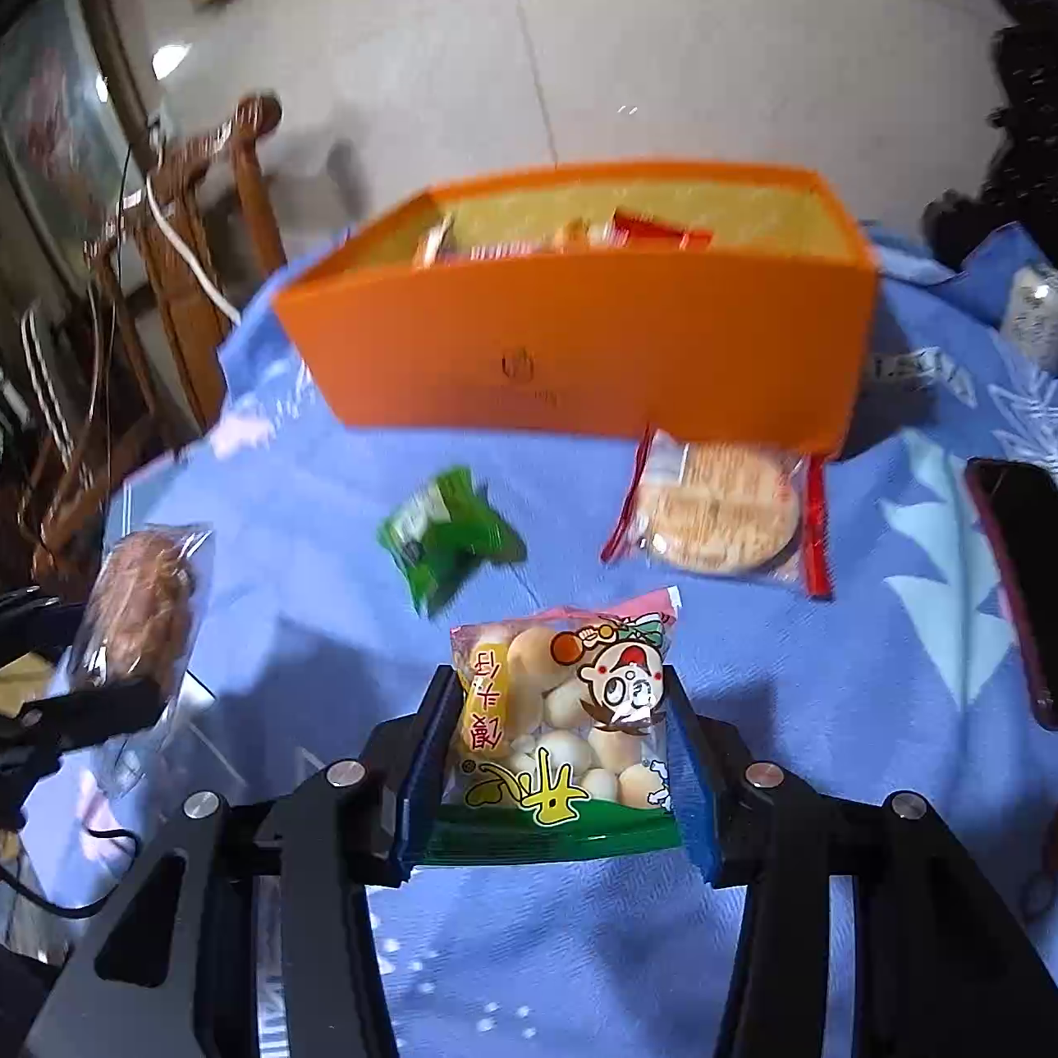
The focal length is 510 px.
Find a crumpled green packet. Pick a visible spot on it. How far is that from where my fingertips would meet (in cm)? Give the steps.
Where the fingertips would meet: at (562, 689), depth ≈ 12.9 cm
Crumpled green packet: at (449, 542), depth ≈ 23.4 cm
Ahead = object depth - fingertip depth = 23.4 - 12.9 = 10.5 cm
Right of the fingertips ≈ -5.2 cm
Down from the fingertips ≈ -4.0 cm
Straight-line distance = √(ahead² + right² + down²) = √(10.5² + (-5.2)² + (-4.0)²) = 12.4 cm
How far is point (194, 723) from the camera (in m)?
0.221
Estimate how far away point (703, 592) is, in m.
0.219
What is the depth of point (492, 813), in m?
0.098
